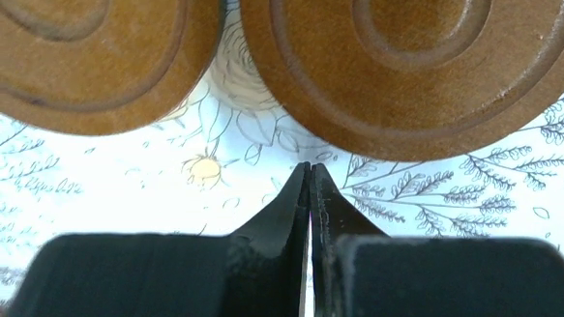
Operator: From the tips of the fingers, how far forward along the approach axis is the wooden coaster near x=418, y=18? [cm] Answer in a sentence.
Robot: Only counting the approach direction, the wooden coaster near x=418, y=18 is forward of the fingertip plane by 1.8cm.
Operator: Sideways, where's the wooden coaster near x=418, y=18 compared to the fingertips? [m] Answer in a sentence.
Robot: The lateral offset of the wooden coaster near x=418, y=18 from the gripper fingertips is 0.033m right.
